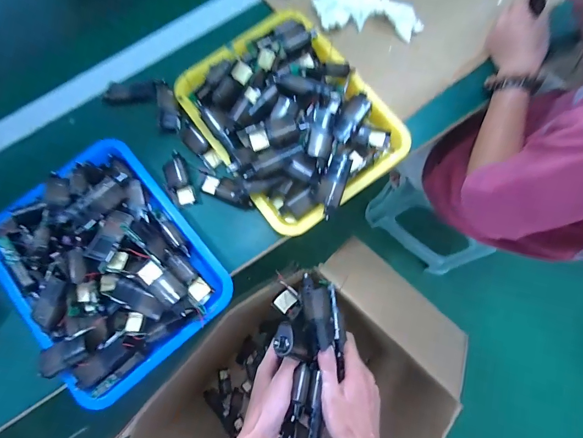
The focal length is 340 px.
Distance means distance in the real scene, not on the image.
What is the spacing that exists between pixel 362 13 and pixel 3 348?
800 millimetres

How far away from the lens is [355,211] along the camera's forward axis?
143.0 cm

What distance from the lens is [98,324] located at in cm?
45.9

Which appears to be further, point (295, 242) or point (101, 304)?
point (295, 242)

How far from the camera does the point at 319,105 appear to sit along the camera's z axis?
0.522 meters

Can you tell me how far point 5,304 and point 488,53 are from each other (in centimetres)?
89.5

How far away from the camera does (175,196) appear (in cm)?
54.3

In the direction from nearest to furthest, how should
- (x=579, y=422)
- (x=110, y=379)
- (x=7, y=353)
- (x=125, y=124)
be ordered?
1. (x=110, y=379)
2. (x=7, y=353)
3. (x=125, y=124)
4. (x=579, y=422)

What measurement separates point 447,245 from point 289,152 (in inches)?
30.04

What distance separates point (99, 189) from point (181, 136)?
5.94 inches

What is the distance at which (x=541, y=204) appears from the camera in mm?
464

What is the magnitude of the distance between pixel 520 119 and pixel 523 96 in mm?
35

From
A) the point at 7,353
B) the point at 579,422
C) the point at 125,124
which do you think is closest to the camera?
the point at 7,353

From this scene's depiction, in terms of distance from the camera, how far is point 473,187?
0.540m

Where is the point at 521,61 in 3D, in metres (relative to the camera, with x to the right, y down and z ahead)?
(0.366, -0.253, 0.550)

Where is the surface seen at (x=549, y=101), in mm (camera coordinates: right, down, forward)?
(442, -203, 593)

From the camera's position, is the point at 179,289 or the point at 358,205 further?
the point at 358,205

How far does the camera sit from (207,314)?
481 millimetres

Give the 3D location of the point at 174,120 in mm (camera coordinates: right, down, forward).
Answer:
(-200, -169, 566)

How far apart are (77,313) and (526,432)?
1.582m

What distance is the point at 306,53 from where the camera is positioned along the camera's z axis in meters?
0.562

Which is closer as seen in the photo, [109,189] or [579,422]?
[109,189]

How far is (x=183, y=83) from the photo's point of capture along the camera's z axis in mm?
557
